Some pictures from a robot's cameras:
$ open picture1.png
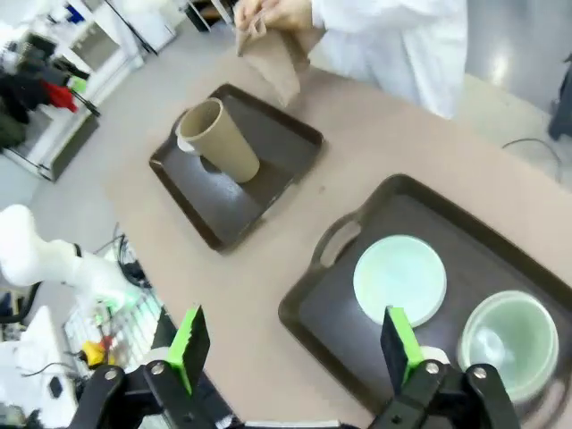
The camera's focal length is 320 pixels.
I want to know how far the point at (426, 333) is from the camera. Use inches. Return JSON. {"value_in": 15.1}
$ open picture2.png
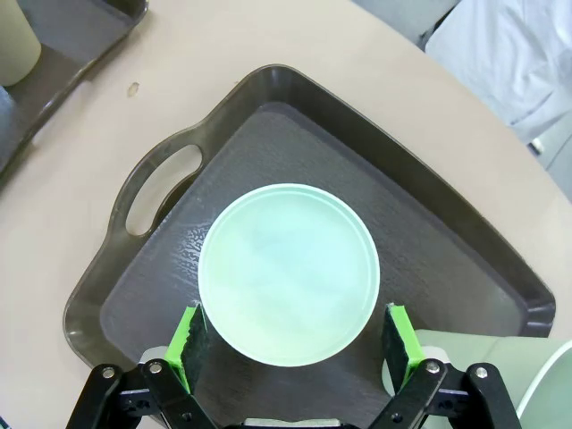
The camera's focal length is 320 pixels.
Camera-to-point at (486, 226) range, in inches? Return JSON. {"value_in": 9.8}
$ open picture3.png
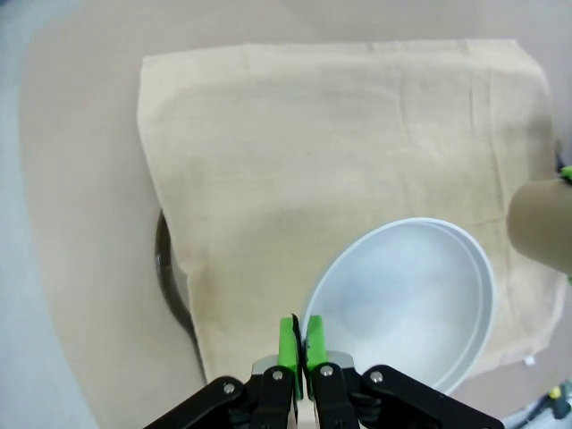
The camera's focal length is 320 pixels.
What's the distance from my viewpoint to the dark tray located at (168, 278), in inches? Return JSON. {"value_in": 10.0}
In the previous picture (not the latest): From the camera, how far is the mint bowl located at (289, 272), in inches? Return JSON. {"value_in": 8.5}
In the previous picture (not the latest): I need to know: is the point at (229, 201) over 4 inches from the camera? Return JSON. {"value": true}
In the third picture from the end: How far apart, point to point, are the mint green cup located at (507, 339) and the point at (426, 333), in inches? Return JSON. {"value_in": 5.5}
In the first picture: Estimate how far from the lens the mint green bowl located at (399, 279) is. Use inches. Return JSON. {"value_in": 15.8}
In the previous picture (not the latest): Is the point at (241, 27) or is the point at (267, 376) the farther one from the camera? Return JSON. {"value": "point at (241, 27)"}
